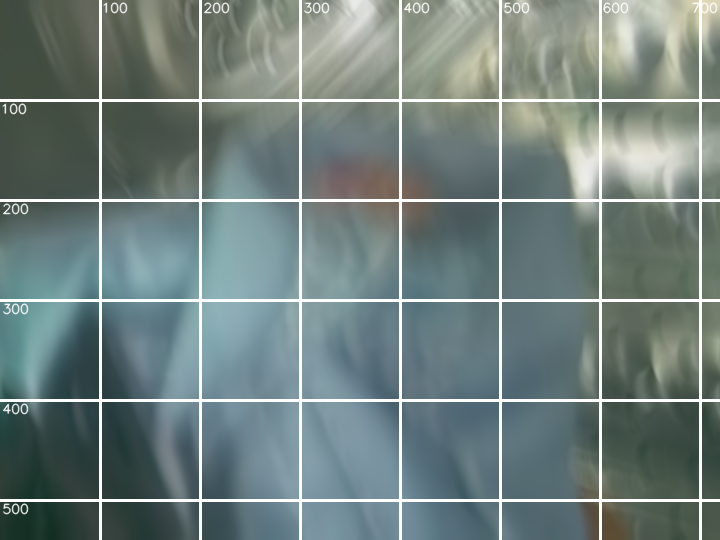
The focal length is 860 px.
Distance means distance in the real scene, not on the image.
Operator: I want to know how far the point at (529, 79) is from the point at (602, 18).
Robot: 2.8 centimetres.
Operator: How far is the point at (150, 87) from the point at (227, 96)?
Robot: 3.2 centimetres.
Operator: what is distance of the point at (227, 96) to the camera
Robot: 33.1 centimetres.
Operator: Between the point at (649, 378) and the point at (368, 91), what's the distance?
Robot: 14.1 centimetres.
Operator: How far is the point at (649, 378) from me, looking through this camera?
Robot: 25.6 centimetres.
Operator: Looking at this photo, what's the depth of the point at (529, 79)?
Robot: 30.8 centimetres.
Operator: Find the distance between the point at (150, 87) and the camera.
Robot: 31.1 centimetres.
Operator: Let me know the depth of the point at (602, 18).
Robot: 29.4 centimetres.
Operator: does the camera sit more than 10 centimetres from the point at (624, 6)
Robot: Yes.
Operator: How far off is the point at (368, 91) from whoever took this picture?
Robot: 33.9 centimetres.
